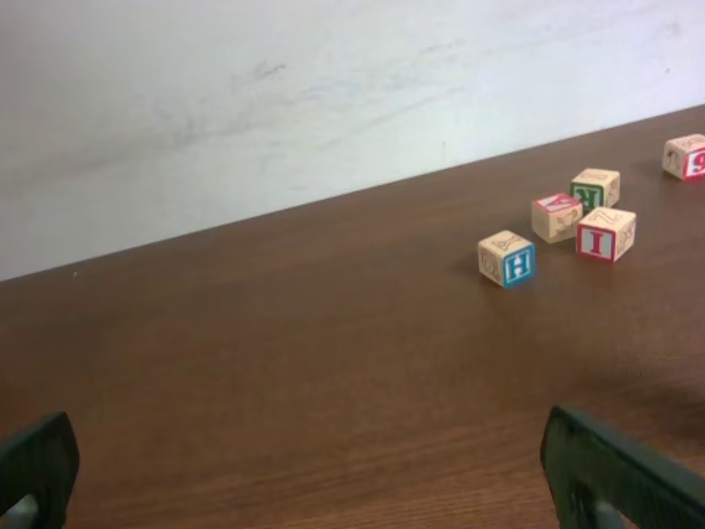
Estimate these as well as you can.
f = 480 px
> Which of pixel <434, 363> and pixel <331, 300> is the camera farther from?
pixel <331, 300>
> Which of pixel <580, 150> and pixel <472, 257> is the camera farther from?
pixel <580, 150>
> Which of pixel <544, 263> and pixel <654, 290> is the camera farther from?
pixel <544, 263>
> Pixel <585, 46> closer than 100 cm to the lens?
yes
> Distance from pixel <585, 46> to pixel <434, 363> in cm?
43.9 cm
